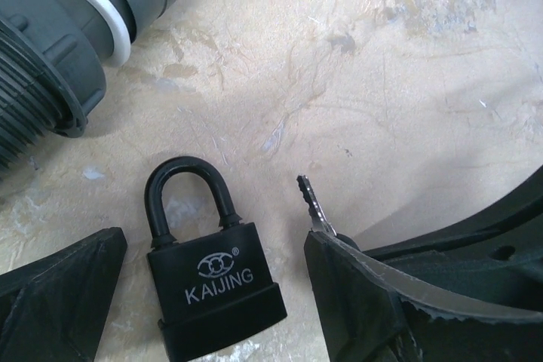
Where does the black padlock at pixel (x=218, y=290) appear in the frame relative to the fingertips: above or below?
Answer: Below
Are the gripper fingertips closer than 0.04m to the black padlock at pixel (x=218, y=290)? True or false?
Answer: True
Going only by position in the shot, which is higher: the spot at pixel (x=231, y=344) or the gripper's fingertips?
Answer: The gripper's fingertips
